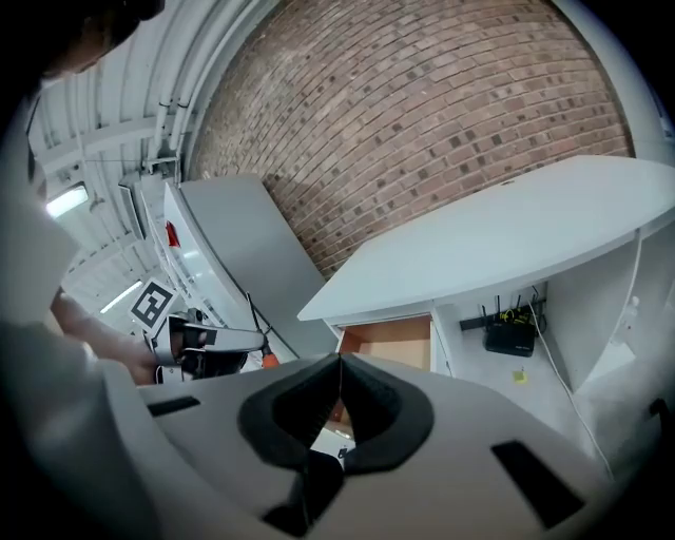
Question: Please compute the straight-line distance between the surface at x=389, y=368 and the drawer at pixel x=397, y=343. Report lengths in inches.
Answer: 17.5 inches

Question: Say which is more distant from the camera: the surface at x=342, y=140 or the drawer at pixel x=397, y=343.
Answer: The surface at x=342, y=140

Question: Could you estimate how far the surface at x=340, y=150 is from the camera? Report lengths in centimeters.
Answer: 70.3 centimeters

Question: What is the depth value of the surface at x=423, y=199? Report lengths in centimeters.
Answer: 66.2 centimeters

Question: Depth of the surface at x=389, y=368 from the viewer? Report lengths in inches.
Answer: 3.3 inches

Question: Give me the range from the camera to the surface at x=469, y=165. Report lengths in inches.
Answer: 19.4 inches

